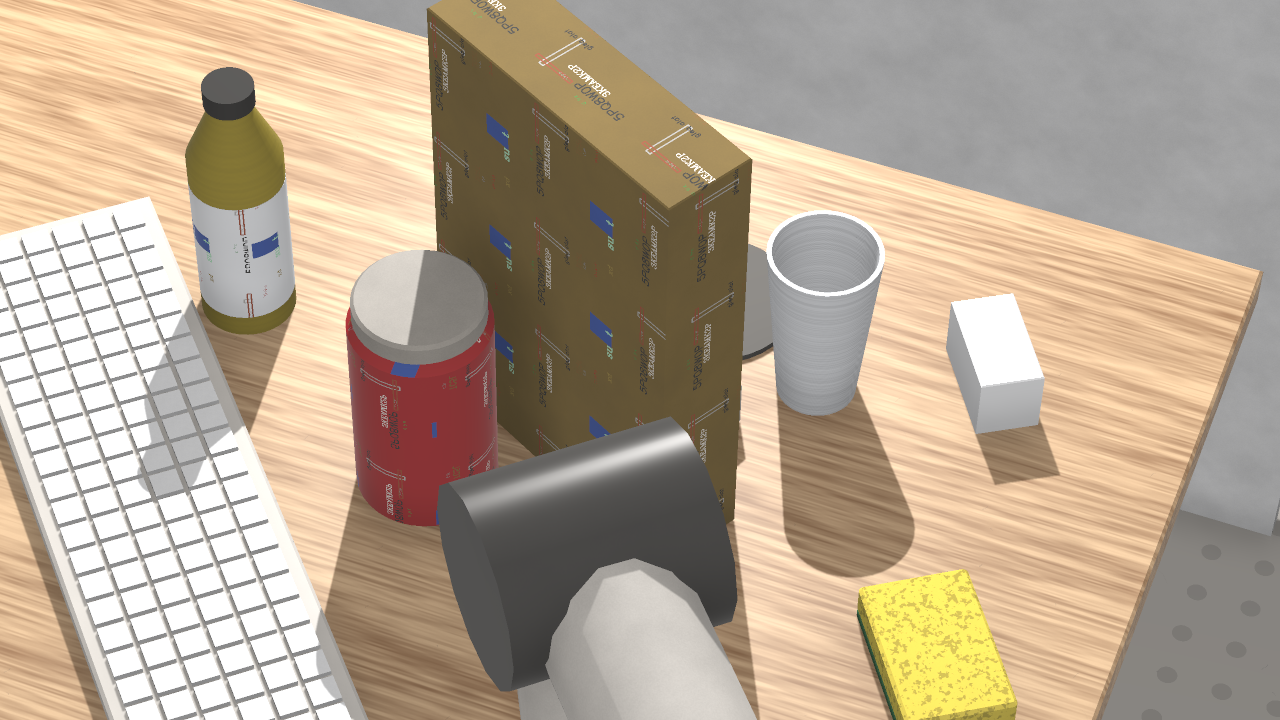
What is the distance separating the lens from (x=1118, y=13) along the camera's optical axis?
2.560 m

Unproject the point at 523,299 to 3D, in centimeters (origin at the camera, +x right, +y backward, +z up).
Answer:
(-6.4, -198.3, 3.3)

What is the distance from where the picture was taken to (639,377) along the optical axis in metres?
1.920

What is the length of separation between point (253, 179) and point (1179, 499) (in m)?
0.562

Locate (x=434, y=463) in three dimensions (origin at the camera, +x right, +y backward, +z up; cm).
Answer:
(-11.4, -199.1, -5.7)

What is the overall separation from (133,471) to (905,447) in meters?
0.444

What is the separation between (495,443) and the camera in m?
2.027

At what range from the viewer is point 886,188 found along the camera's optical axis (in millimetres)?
2223

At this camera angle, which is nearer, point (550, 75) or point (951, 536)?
point (550, 75)

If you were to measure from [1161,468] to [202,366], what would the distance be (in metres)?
0.560

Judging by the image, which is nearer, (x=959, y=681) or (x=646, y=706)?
(x=646, y=706)

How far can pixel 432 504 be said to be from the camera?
2.017 meters

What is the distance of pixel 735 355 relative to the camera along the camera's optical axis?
1934 millimetres

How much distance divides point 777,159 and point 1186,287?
0.267 m

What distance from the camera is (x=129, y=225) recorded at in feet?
7.119

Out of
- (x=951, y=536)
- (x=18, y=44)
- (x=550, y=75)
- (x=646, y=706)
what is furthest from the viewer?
(x=18, y=44)

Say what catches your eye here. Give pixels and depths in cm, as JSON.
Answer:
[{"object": "jar", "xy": [420, 381], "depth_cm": 193.9}, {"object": "keyboard", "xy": [153, 484], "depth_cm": 203.5}]

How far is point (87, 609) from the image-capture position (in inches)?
77.89
